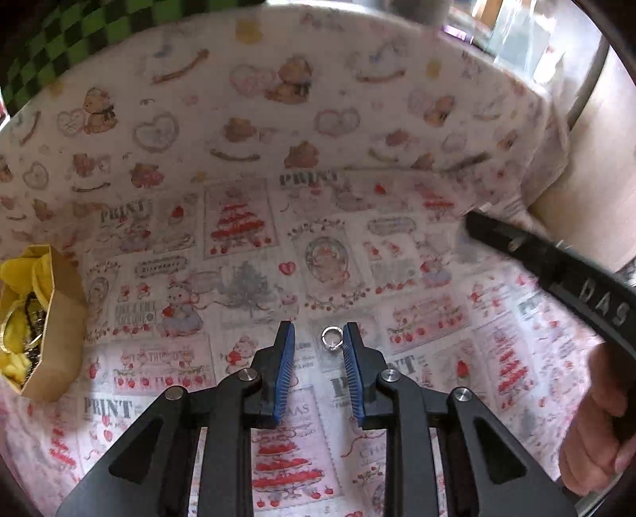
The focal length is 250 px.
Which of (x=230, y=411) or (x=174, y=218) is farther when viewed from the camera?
(x=174, y=218)

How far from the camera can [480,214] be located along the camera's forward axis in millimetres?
109

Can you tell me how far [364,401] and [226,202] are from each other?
0.549ft

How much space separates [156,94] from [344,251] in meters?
0.166

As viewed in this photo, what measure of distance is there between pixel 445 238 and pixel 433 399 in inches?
5.85

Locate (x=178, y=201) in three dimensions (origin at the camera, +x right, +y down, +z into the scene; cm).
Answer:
(-11.5, -5.4, 17.6)

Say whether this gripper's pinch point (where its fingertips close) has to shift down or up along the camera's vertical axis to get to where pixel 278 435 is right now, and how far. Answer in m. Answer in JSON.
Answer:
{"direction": "down", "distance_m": 0.057}

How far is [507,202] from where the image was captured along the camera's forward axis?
20.6 cm

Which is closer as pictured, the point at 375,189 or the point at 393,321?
the point at 393,321

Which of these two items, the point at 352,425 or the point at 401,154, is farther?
the point at 401,154

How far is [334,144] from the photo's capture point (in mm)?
183

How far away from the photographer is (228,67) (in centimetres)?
10.2

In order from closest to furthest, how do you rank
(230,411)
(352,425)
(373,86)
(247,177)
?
(230,411) < (352,425) < (373,86) < (247,177)

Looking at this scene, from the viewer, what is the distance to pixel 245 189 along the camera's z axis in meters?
0.186

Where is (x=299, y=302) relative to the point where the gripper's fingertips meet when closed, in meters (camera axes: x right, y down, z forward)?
(-0.010, -0.013, 0.015)

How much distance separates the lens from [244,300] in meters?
0.142

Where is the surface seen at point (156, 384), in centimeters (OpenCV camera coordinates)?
(-9.3, 6.9, 10.8)

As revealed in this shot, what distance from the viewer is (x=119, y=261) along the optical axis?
14.3cm

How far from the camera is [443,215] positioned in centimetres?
19.7

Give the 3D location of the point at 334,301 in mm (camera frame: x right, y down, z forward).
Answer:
(11, 22, 148)

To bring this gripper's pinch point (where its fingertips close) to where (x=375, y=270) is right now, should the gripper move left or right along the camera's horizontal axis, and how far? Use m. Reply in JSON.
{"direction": "right", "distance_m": 0.040}

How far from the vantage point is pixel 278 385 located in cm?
7.5

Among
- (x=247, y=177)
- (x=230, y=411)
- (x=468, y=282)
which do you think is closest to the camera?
(x=230, y=411)

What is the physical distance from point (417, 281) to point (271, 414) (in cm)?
13.3

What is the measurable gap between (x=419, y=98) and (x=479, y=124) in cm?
8.8

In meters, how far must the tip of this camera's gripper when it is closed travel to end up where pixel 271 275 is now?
0.045

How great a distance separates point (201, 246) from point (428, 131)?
21.6cm
